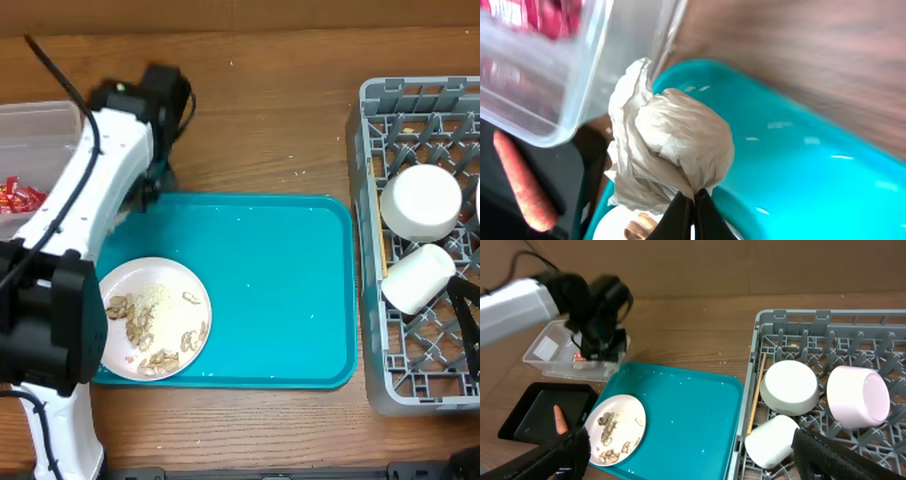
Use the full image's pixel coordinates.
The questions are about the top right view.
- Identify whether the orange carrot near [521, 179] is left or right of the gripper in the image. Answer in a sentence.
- From the hand's current position, the orange carrot near [521, 179] is to the left.
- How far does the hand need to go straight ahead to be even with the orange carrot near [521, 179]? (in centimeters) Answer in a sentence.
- The orange carrot near [521, 179] lies ahead of the gripper tips, along the gripper axis, by 12.0 cm.
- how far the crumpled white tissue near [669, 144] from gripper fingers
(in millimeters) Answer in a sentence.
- The gap from the gripper tips to the crumpled white tissue near [669, 144] is around 25 mm.
